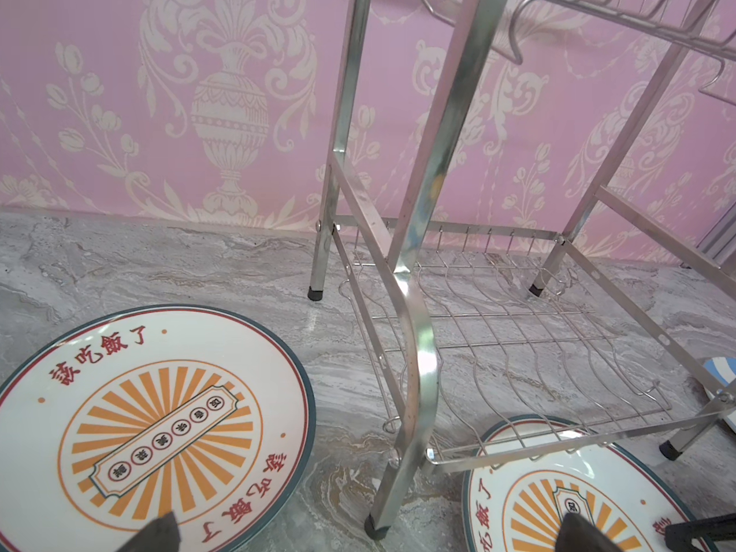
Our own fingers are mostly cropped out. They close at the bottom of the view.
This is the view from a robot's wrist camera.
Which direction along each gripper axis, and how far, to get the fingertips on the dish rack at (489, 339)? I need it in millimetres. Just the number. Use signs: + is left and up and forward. (-139, -136, 319)
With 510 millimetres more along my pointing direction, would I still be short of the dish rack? No
